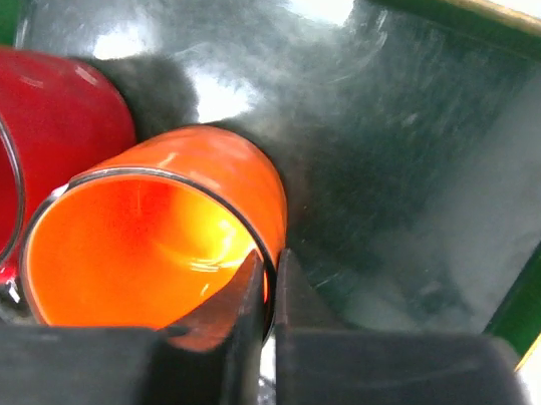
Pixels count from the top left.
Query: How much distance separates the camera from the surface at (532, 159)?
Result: ~18.3 centimeters.
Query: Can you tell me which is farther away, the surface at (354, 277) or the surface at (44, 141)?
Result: The surface at (354, 277).
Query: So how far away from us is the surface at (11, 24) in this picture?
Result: ~20.8 centimeters.
